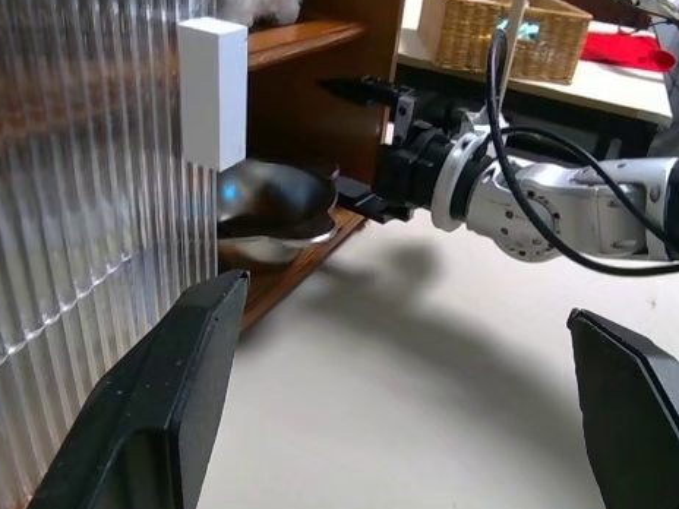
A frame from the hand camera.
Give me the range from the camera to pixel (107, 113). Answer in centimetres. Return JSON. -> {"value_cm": 19.3}
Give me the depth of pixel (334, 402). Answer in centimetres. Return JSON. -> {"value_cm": 32.6}
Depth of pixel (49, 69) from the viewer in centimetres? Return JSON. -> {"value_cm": 16.8}
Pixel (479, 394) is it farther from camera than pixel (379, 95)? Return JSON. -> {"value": false}
